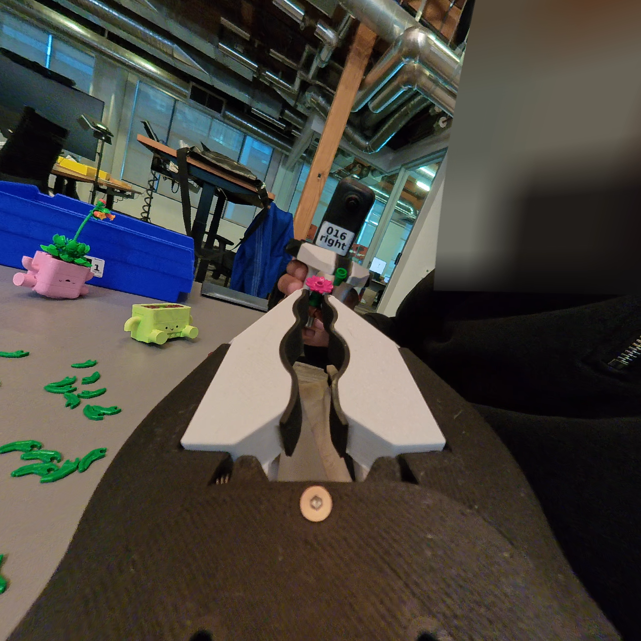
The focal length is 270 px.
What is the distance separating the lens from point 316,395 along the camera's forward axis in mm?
382

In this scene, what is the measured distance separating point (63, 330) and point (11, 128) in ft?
11.488

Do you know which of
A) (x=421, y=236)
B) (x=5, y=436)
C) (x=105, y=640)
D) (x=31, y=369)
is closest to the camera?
(x=105, y=640)

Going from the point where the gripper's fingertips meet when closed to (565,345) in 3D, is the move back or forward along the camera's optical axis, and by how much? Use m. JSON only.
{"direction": "forward", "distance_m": 0.034}

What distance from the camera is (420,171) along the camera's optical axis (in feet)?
13.263

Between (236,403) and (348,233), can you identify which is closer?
(236,403)

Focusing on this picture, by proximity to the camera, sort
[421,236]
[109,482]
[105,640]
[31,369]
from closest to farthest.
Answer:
[105,640] → [109,482] → [31,369] → [421,236]

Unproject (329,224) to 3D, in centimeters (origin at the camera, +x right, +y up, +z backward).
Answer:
(1.0, 11.1, -31.0)

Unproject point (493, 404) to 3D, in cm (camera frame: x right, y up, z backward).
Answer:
(14.2, -6.9, -22.1)

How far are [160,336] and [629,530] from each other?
1.300 ft

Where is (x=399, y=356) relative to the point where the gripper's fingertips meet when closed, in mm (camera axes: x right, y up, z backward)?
(27, -27, 62)

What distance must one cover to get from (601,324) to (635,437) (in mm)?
71

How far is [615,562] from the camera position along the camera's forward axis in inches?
5.22

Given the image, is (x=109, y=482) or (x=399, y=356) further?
(x=399, y=356)

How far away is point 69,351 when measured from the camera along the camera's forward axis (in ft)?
0.877

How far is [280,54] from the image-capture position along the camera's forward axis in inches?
137.85

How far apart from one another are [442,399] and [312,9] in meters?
3.589

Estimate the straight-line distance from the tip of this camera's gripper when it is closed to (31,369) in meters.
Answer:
0.261

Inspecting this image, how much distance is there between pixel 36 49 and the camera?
462.0cm

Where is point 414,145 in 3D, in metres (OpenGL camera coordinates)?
(1.290, 2.395, -3.678)

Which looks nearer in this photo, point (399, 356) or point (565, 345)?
point (399, 356)

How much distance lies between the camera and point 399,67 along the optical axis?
2227 mm

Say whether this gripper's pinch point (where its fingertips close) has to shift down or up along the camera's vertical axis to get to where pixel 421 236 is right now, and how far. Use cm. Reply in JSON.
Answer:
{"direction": "up", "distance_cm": 94.5}

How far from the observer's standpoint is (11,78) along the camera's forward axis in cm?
401.5

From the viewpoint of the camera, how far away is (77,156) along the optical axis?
4429 mm

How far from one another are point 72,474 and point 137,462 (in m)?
0.164

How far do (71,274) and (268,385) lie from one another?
41.6 centimetres
